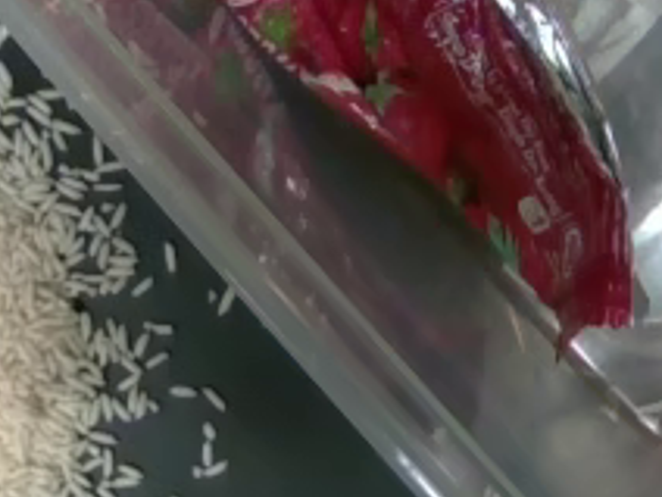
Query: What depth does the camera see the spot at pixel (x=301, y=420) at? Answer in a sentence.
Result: Along the camera's viewing axis, the spot at pixel (x=301, y=420) is 23.1 centimetres out.
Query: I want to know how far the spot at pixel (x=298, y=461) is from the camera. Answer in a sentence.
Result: The spot at pixel (x=298, y=461) is at a depth of 23.3 centimetres.
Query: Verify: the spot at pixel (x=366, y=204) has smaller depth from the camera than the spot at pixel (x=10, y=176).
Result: yes
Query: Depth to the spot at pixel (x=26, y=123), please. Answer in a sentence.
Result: The distance from the camera to the spot at pixel (x=26, y=123) is 22.4 centimetres.
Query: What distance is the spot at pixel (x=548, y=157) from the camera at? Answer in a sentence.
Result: The spot at pixel (x=548, y=157) sits 16.5 centimetres from the camera.
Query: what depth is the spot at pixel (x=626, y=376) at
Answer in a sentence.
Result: The distance from the camera to the spot at pixel (x=626, y=376) is 21.7 centimetres.
